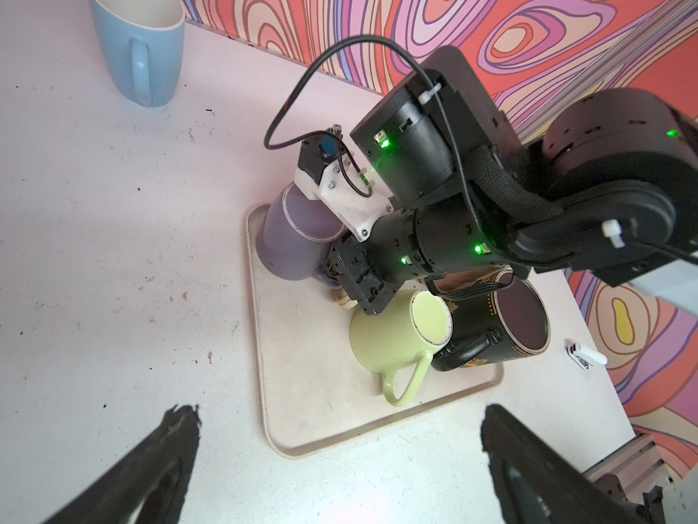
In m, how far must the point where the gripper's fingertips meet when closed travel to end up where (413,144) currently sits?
0.13

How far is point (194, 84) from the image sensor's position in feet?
1.30

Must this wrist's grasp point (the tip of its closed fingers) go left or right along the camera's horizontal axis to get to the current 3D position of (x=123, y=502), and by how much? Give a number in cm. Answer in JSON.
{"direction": "left", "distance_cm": 4.5}

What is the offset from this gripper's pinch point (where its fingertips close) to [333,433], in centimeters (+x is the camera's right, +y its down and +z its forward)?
(-1.4, 12.2, 22.1)

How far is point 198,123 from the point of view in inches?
14.89

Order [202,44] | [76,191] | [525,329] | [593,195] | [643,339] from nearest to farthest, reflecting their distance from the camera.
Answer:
[593,195]
[76,191]
[525,329]
[202,44]
[643,339]

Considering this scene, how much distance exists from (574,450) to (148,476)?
64.2 centimetres

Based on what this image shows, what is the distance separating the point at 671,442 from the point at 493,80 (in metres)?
0.80

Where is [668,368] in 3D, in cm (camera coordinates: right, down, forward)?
(63.4, 19.8, 60.4)

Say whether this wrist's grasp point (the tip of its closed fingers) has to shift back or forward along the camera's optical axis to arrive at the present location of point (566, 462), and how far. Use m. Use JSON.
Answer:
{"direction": "back", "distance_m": 0.023}

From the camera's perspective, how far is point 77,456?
0.22 meters

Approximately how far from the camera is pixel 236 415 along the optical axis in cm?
27.9

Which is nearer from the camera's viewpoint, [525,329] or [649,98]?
[649,98]

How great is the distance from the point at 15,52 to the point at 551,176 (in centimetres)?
51.4

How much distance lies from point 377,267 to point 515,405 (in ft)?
1.25

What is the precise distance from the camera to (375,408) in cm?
35.0

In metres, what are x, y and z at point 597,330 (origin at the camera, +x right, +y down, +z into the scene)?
(0.578, 0.149, 0.702)

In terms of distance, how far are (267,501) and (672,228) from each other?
332 millimetres

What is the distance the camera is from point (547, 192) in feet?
0.50

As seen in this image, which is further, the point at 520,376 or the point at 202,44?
the point at 520,376

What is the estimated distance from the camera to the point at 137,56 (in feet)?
0.87

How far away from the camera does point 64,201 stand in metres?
0.27

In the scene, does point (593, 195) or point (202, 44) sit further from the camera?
point (202, 44)

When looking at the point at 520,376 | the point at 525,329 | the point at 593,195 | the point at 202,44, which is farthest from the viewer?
the point at 520,376

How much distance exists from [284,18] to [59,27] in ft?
1.03

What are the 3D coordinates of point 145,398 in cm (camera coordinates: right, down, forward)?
(-17.8, 11.1, 25.1)

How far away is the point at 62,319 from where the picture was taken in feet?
0.79
